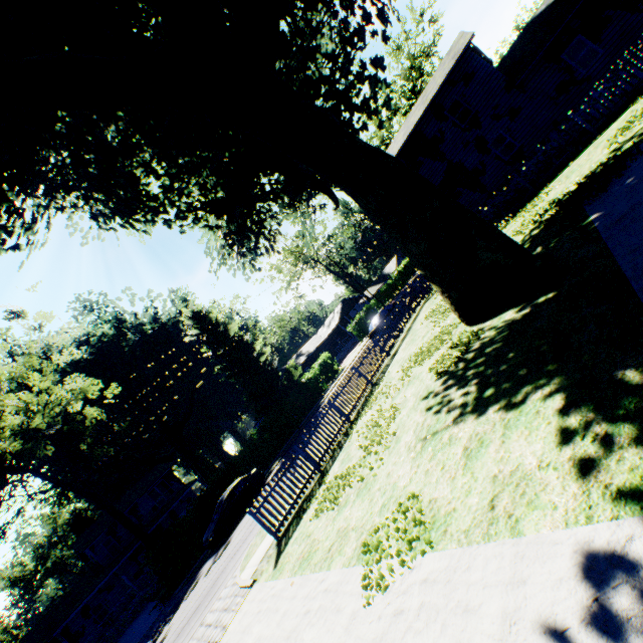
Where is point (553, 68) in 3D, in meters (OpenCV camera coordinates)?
(12.71, -13.86, 17.64)

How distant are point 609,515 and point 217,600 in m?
12.1

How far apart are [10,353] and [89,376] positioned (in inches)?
332

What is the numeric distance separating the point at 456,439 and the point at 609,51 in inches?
902

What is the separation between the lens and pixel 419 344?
42.8ft

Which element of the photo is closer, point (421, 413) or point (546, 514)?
point (546, 514)

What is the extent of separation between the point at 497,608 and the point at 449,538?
1.09 m

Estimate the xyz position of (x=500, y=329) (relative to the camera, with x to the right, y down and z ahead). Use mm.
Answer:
(4020, 169, 7207)

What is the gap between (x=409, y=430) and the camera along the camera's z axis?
7.36 meters

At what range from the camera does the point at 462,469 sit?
465cm

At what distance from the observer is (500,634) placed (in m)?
2.63

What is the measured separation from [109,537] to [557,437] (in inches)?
1784

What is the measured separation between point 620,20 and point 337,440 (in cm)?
2421

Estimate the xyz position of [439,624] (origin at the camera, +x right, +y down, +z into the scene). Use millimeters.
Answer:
(1160, 2977, 3160)

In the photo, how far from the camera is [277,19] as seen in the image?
9.59 meters

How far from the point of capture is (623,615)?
2098 mm

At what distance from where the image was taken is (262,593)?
7629 millimetres

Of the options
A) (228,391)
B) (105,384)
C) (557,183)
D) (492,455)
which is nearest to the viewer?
(492,455)

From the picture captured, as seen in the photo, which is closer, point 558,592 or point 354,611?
point 558,592

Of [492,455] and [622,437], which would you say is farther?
[492,455]

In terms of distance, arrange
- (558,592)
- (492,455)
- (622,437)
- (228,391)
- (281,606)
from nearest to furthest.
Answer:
(558,592) < (622,437) < (492,455) < (281,606) < (228,391)

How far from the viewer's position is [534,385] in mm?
4668

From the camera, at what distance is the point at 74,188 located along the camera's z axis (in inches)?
419
